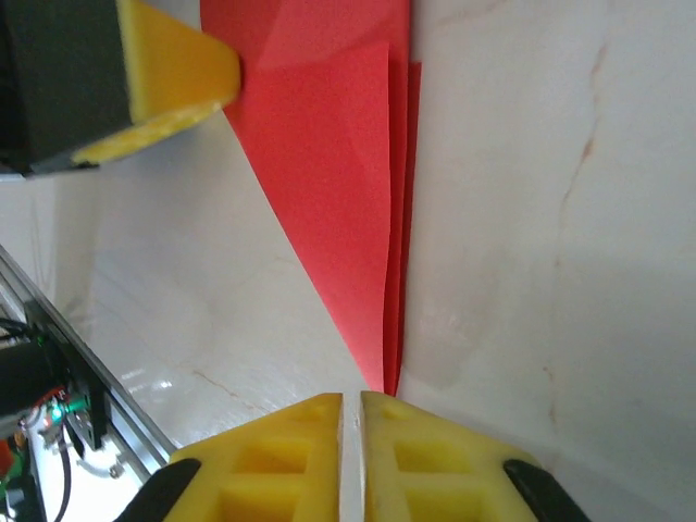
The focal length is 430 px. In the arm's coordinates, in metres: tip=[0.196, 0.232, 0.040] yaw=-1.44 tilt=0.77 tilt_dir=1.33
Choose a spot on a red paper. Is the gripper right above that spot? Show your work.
Red paper: at (320, 113)
Going straight down, the gripper lands at: (427, 367)
Gap right in the image ~ -0.038 m
Gap up in the image ~ 0.069 m
Image right, in the arm's axes = (cos(yaw), sin(yaw)) = (cos(-1.44), sin(-1.44)) = (0.130, -0.991)
Image up, in the arm's axes = (-sin(yaw), cos(yaw)) = (0.991, 0.130)
Move = gap right * image right + gap up * image up = -0.038 * (0.130, -0.991) + 0.069 * (0.991, 0.130) = (0.063, 0.047) m
New position = tip + move = (0.196, 0.232) + (0.063, 0.047) = (0.259, 0.279) m
Length of the move = sqrt(0.063**2 + 0.047**2) = 0.079 m
Lined up (within 0.02 m)? 0.079 >= 0.02, so no
